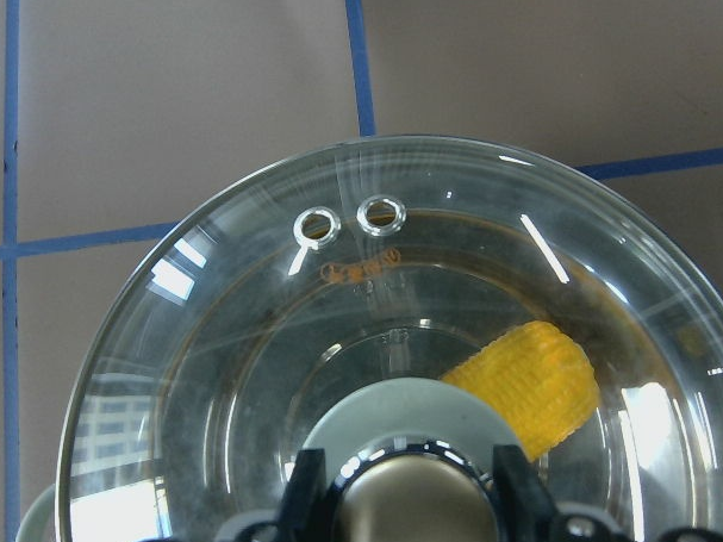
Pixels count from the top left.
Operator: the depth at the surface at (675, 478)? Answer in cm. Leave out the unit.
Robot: 20
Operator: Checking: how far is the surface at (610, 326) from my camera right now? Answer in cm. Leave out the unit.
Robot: 21
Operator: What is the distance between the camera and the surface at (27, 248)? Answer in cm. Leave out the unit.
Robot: 36
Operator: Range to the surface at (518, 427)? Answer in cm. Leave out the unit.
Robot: 22
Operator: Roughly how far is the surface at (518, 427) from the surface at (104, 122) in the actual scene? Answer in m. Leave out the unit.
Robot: 0.32
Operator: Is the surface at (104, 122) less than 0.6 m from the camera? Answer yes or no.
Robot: Yes
